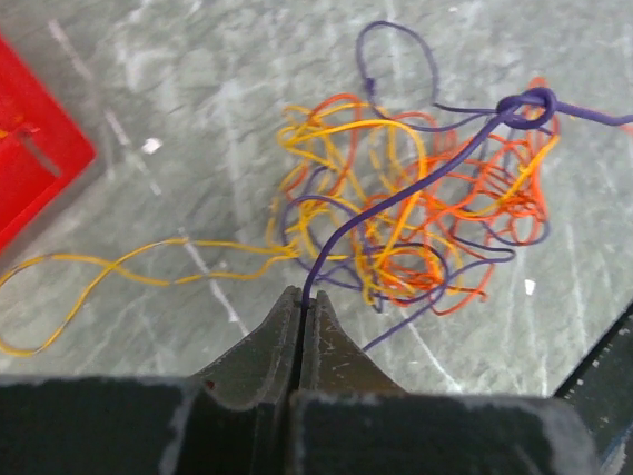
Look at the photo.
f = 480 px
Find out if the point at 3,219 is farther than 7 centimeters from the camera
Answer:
Yep.
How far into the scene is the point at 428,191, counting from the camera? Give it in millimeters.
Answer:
277 millimeters.
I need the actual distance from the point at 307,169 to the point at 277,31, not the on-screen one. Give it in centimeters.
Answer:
7.0 centimeters.
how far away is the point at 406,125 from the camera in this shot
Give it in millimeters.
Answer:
273 millimeters.
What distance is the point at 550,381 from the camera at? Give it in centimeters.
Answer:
31.5 centimeters.
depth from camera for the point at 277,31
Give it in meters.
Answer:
0.240 meters.
